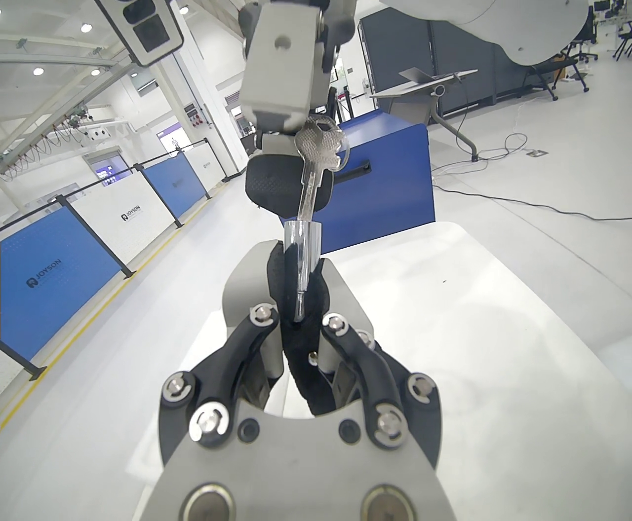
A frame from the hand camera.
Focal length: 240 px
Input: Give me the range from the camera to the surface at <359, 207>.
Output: Roughly 618 millimeters.
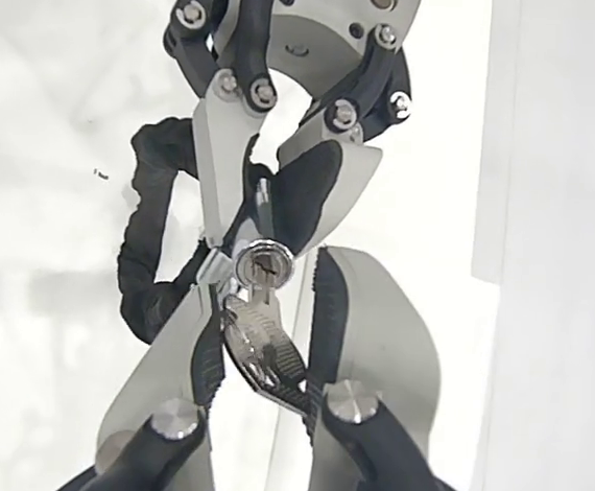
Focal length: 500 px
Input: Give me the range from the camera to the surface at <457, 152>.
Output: Roughly 551 millimeters.
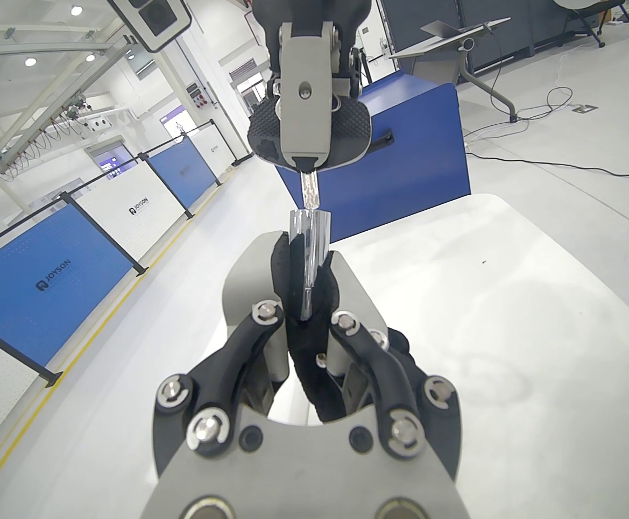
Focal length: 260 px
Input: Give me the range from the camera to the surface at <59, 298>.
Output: Roughly 2348 millimeters.
